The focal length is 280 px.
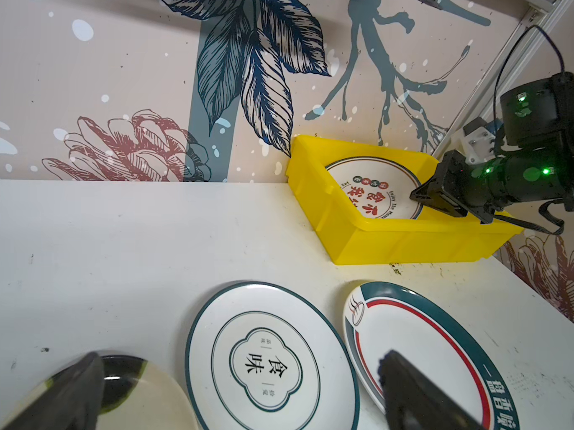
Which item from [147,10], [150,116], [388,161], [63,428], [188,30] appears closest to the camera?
[63,428]

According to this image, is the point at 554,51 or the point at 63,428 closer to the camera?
the point at 63,428

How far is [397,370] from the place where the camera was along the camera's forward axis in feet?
0.306

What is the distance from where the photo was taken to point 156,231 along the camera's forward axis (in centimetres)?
38.2

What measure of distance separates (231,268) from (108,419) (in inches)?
7.97

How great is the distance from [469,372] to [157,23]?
0.593m

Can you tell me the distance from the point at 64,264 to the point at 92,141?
195mm

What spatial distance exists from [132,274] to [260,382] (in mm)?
186

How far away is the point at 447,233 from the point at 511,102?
19.4 cm

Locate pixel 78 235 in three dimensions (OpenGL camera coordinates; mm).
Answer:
(-271, -26, -327)

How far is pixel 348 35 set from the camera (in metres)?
0.501

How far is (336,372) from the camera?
12.89 inches

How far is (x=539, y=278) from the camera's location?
2.212 feet

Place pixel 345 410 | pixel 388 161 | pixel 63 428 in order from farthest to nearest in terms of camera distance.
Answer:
pixel 388 161 > pixel 345 410 > pixel 63 428

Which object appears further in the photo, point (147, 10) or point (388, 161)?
point (388, 161)

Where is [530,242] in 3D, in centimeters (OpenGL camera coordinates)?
(49.3, -5.0, -67.9)

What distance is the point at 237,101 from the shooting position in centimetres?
47.4

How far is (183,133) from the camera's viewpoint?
1.502 feet

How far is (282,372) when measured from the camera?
308 mm

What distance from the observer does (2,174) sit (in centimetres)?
35.2

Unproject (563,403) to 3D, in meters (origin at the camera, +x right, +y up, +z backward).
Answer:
(0.344, -0.223, -0.433)

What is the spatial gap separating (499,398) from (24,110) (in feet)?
2.244

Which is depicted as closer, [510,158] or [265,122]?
[510,158]
